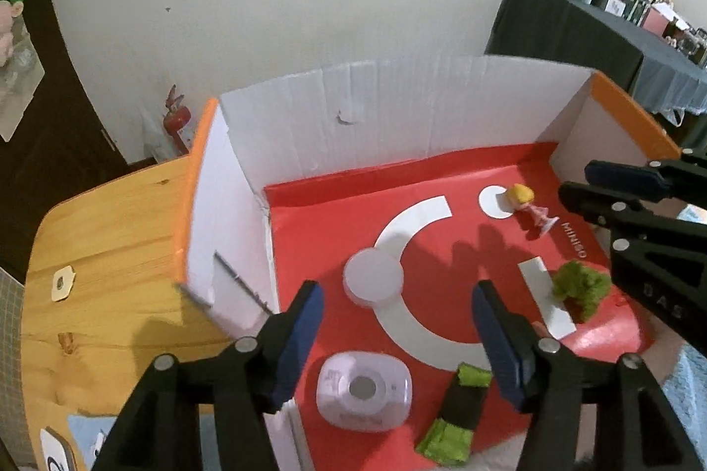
How wide do my fingers need to spread to hold the white round container (cm)? Roughly is fine.
4 cm

how far is the cardboard box at (348, 121) from the white round container at (372, 277) in real life
Measure in cm. Roughly is fine.
10 cm

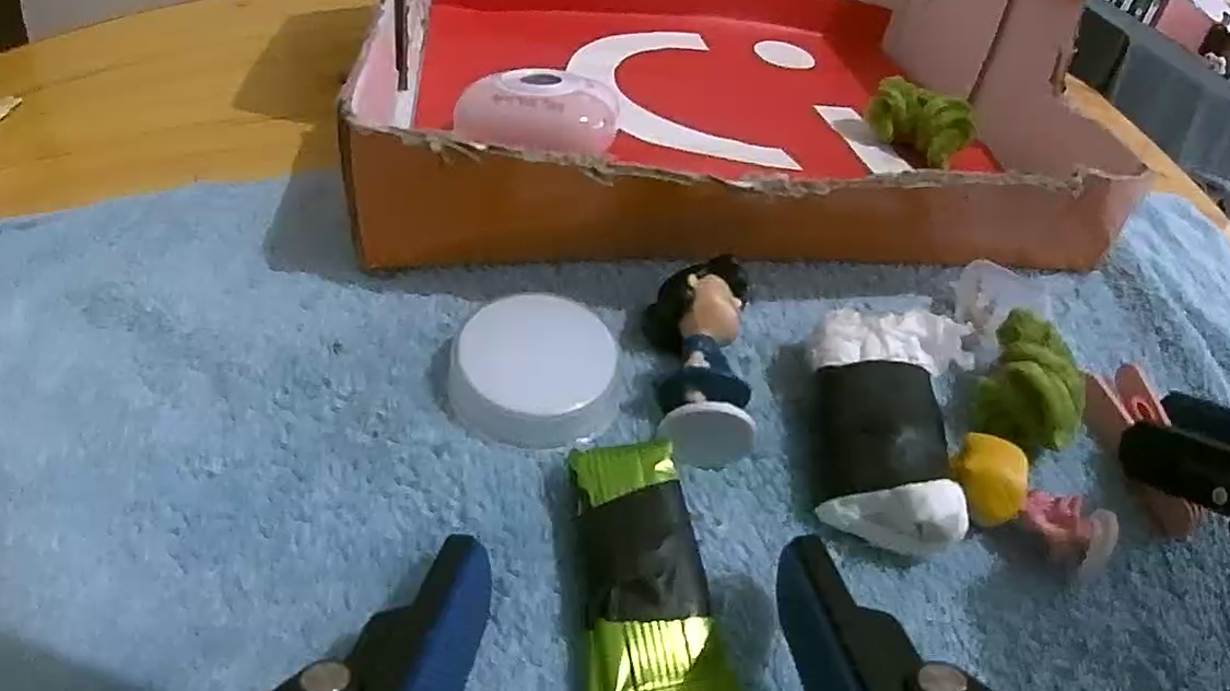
How wide do my fingers need to spread to hold the white lid (cm)? Roughly is fine.
4 cm

how far is the dark-haired figurine at (705, 355) from the open orange cardboard box at (719, 213) in real life
Measure in cm. Roughly is fine.
4 cm

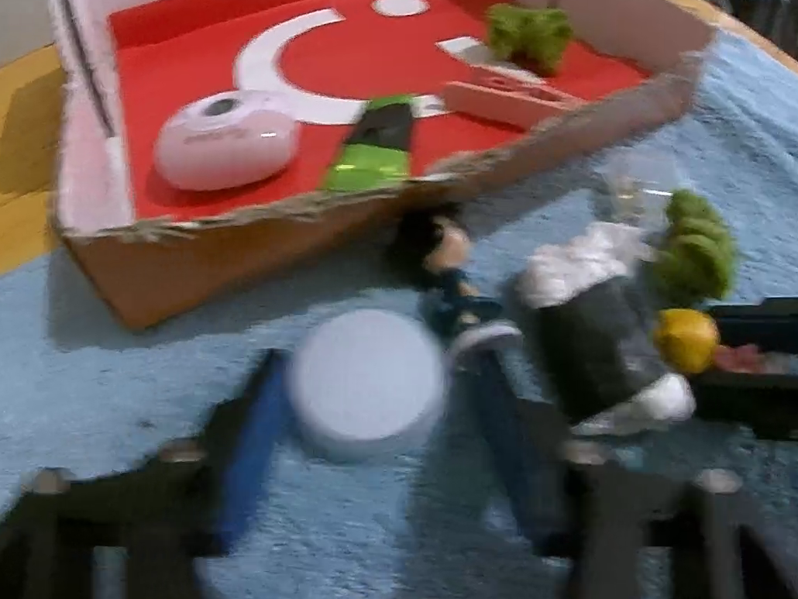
How wide do my fingers need to spread to hold the white round lid (cm)? Roughly is fine.
4 cm

how far is the cardboard box at (239, 246) from the pink case at (225, 142) in real life
Measure in cm. Roughly is fine.
5 cm

